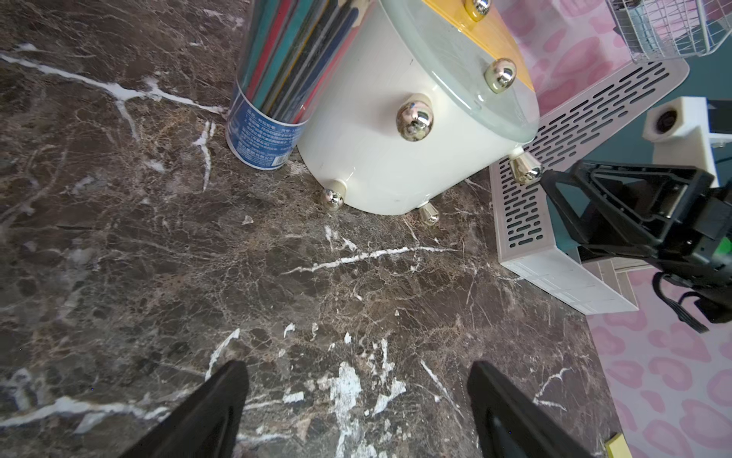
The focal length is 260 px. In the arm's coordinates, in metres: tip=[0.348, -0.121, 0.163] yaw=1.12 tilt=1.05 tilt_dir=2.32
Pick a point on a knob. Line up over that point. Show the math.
Knob: pixel (415, 116)
Where the gripper would land: (260, 371)
Error right in the image ≈ 0.034 m
Error up in the image ≈ 0.132 m
Image right, in the arm's axes = (cos(yaw), sin(yaw)) = (cos(1.12), sin(1.12)) = (0.436, 0.900)
Image up, in the arm's axes = (-sin(yaw), cos(yaw)) = (-0.900, 0.436)
Move = error right × image right + error up × image up = 0.034 × (0.436, 0.900) + 0.132 × (-0.900, 0.436) = (-0.104, 0.088) m
New position = tip + move = (0.348, -0.121) + (-0.104, 0.088) = (0.244, -0.033) m
Length of the move = √((-0.104)² + 0.088²) = 0.136 m
Lined up before the move (within 0.02 m)? 0.136 ≥ 0.02, so no
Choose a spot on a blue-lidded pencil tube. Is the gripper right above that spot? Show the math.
Blue-lidded pencil tube: pixel (301, 34)
Where the gripper would land: (260, 371)
Error right in the image ≈ -0.040 m (measured in the arm's xy plane; from this camera angle, the point appears right of the landing spot)
Error up in the image ≈ 0.165 m
Image right, in the arm's axes = (cos(yaw), sin(yaw)) = (cos(1.12), sin(1.12)) = (0.436, 0.900)
Image up, in the arm's axes = (-sin(yaw), cos(yaw)) = (-0.900, 0.436)
Move = error right × image right + error up × image up = -0.040 × (0.436, 0.900) + 0.165 × (-0.900, 0.436) = (-0.166, 0.036) m
New position = tip + move = (0.348, -0.121) + (-0.166, 0.036) = (0.182, -0.085) m
Length of the move = √((-0.166)² + 0.036²) = 0.170 m
Lined up (within 0.02 m)? 0.170 ≥ 0.02, so no
